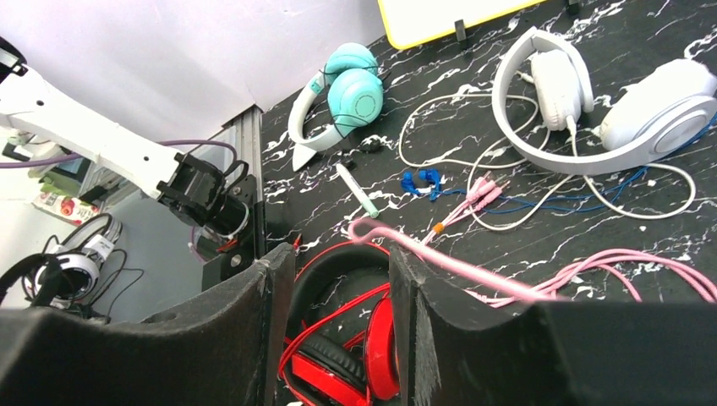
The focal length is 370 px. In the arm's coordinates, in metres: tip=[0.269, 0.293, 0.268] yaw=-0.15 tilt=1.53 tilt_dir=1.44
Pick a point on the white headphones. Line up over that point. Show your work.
White headphones: pixel (658, 116)
Where the gripper would land: (482, 376)
Gap right in the image ≈ 0.199 m
Gap up in the image ≈ 0.165 m
Image right, in the arm's axes = (cos(yaw), sin(yaw)) = (cos(-0.15), sin(-0.15)) = (0.989, -0.149)
Image up, in the arm's axes = (-sin(yaw), cos(yaw)) = (0.149, 0.989)
Move = gap right * image right + gap up * image up = 0.199 * (0.989, -0.149) + 0.165 * (0.149, 0.989) = (0.221, 0.134) m
Target = tip + move = (0.269, 0.293) + (0.221, 0.134) = (0.490, 0.427) m
Distance to move = sqrt(0.221^2 + 0.134^2) = 0.258 m
Lined up before the move (within 0.02 m)? 0.258 >= 0.02, so no
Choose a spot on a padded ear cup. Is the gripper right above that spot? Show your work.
Padded ear cup: pixel (551, 65)
Where the gripper would land: (482, 376)
Gap right in the image ≈ 0.147 m
Gap up in the image ≈ 0.265 m
Image right, in the arm's axes = (cos(yaw), sin(yaw)) = (cos(-0.15), sin(-0.15)) = (0.989, -0.149)
Image up, in the arm's axes = (-sin(yaw), cos(yaw)) = (0.149, 0.989)
Move = gap right * image right + gap up * image up = 0.147 * (0.989, -0.149) + 0.265 * (0.149, 0.989) = (0.185, 0.240) m
Target = tip + move = (0.269, 0.293) + (0.185, 0.240) = (0.454, 0.533) m
Distance to move = sqrt(0.185^2 + 0.240^2) = 0.303 m
Lined up (within 0.02 m)? 0.303 >= 0.02, so no
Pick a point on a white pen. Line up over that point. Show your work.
White pen: pixel (344, 173)
Where the gripper would land: (482, 376)
Gap right in the image ≈ -0.136 m
Gap up in the image ≈ 0.290 m
Image right, in the arm's axes = (cos(yaw), sin(yaw)) = (cos(-0.15), sin(-0.15)) = (0.989, -0.149)
Image up, in the arm's axes = (-sin(yaw), cos(yaw)) = (0.149, 0.989)
Move = gap right * image right + gap up * image up = -0.136 * (0.989, -0.149) + 0.290 * (0.149, 0.989) = (-0.091, 0.307) m
Target = tip + move = (0.269, 0.293) + (-0.091, 0.307) = (0.178, 0.600) m
Distance to move = sqrt((-0.091)^2 + 0.307^2) = 0.320 m
Lined up before the move (within 0.02 m)? 0.320 >= 0.02, so no
